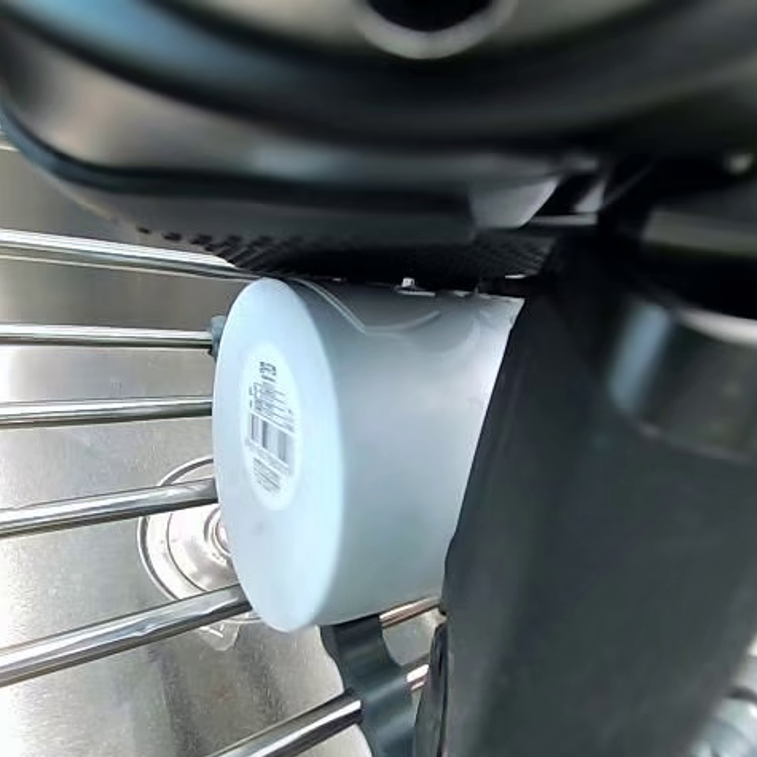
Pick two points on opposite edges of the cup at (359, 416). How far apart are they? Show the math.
Real span ≈ 5.9 cm
Opposite edges: (341, 622), (370, 292)
Span in the image = sqrt((370 - 341)^2 + (622 - 292)^2) = 331 px
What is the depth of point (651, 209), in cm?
4.9
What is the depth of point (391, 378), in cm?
7.5
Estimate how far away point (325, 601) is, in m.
0.08
